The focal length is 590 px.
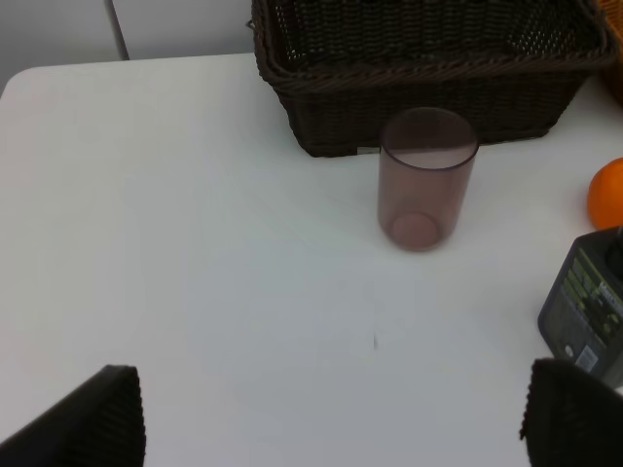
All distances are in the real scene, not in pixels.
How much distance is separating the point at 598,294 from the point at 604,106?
12.55 inches

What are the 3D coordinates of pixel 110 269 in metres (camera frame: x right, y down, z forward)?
(-0.161, 0.030, 0.480)

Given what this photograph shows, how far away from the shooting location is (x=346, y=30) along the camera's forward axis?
2.112 feet

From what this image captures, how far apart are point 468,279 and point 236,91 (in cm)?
32.3

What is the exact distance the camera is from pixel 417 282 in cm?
46.2

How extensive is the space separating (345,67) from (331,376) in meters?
0.371

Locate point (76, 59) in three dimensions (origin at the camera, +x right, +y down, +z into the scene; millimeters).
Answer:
(-276, -203, 705)

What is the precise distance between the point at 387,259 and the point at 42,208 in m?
0.305

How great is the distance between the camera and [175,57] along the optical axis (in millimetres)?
676

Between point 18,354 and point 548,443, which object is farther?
point 18,354

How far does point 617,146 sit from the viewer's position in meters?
0.556

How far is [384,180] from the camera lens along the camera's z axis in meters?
0.444

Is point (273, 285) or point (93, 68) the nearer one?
point (273, 285)

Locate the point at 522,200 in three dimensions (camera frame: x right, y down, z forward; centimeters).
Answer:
(18.3, -2.7, 51.5)

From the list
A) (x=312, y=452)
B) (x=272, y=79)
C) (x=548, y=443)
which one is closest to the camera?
(x=548, y=443)

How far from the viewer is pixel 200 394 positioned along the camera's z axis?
1.330ft

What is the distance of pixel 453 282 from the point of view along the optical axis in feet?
1.511

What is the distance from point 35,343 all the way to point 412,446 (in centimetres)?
27.7

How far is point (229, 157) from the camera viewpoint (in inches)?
22.20

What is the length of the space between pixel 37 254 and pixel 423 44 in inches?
17.67

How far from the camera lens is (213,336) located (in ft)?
1.429

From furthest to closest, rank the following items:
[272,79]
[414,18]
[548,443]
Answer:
[414,18], [272,79], [548,443]

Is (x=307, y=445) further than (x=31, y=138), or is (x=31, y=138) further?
(x=31, y=138)
